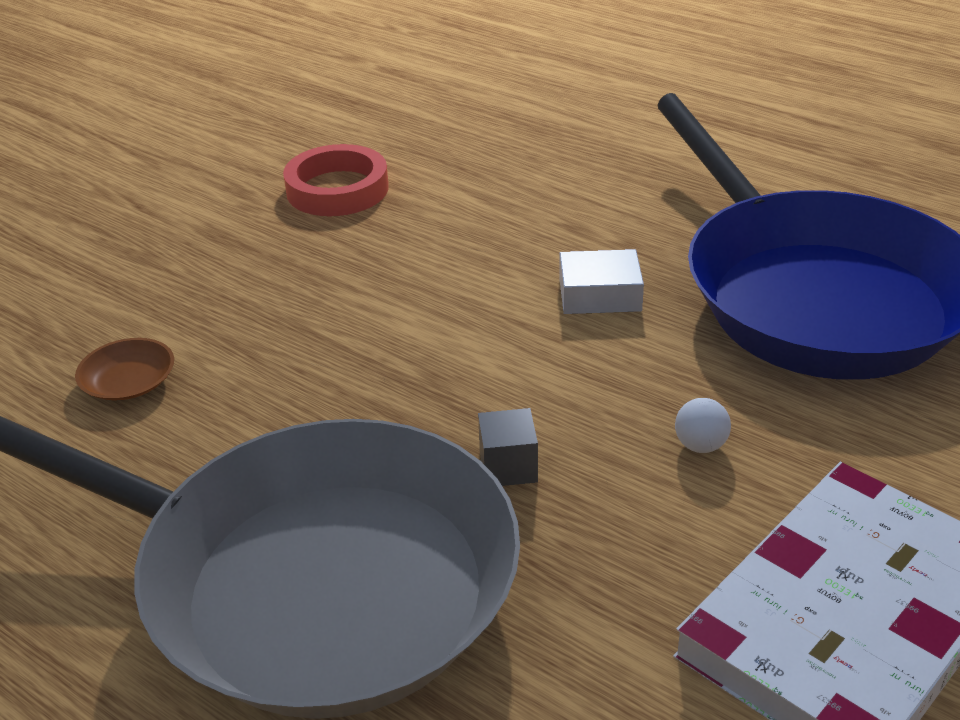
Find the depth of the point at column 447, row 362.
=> 94.8 centimeters
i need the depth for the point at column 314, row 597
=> 75.4 centimeters
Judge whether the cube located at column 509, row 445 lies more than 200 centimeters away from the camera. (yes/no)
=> no
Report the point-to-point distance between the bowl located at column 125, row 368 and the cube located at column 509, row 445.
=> 34.2 centimeters
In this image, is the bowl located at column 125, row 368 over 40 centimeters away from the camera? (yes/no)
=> yes
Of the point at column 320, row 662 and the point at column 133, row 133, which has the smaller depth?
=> the point at column 320, row 662
